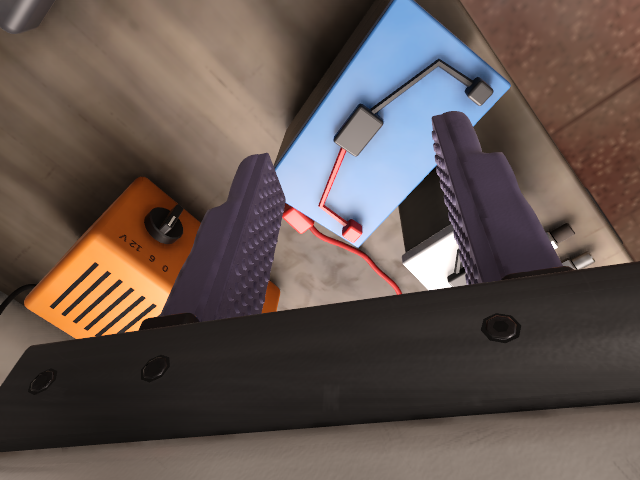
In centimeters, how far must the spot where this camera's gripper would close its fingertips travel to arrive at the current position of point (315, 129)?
15.4

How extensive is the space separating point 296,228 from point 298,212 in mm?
18

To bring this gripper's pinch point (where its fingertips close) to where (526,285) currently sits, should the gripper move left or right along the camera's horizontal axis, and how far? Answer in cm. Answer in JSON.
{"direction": "right", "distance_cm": 1.7}

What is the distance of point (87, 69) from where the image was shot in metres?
0.40

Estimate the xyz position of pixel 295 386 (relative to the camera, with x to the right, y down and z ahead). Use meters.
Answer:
(-0.003, 0.019, 0.059)

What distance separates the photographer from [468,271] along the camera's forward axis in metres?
0.10

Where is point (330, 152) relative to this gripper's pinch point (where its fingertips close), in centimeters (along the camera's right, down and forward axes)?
(-0.4, -3.3, 15.4)

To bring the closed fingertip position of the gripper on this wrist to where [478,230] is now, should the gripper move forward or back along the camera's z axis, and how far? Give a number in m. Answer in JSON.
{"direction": "back", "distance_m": 0.057}

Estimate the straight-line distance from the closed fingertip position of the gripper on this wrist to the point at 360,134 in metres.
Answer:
0.14

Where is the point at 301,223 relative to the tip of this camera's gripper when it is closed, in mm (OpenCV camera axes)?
(-29, 11, 280)

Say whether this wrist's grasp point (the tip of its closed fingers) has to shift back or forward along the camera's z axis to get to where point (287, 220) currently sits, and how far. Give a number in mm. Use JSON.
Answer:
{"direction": "forward", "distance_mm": 279}

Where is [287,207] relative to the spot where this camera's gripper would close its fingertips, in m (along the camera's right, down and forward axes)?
(-0.042, -0.004, 0.278)

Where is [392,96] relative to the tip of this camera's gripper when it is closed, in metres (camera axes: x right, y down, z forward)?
(0.034, -0.062, 0.126)

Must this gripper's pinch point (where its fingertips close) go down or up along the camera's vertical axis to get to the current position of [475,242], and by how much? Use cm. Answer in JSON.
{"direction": "down", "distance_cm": 2.7}

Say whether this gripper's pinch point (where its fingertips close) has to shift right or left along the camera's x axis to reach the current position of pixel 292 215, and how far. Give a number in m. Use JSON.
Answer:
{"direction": "left", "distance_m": 0.037}

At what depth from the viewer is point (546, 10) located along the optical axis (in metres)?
1.11

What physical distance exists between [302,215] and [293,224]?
0.01 meters

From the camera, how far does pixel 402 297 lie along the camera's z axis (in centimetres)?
6.6

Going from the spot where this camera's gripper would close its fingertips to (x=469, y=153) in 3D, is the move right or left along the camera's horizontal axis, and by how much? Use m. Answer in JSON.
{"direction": "right", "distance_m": 0.027}

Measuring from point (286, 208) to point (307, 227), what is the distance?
2.7cm
